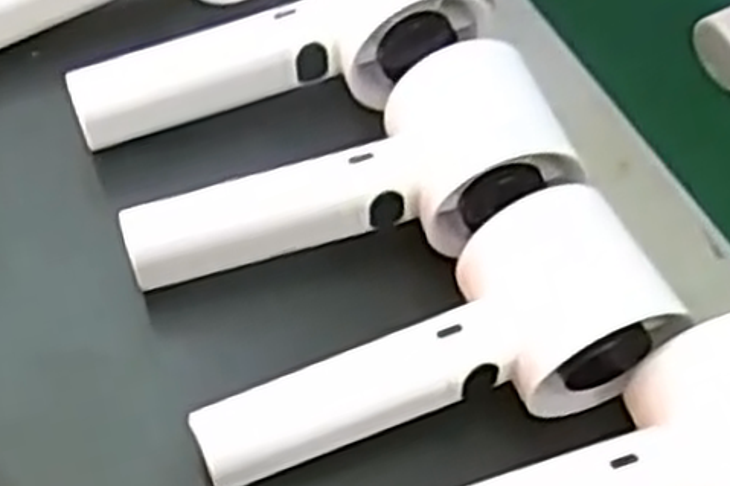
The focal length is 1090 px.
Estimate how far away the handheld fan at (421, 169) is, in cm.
38.6
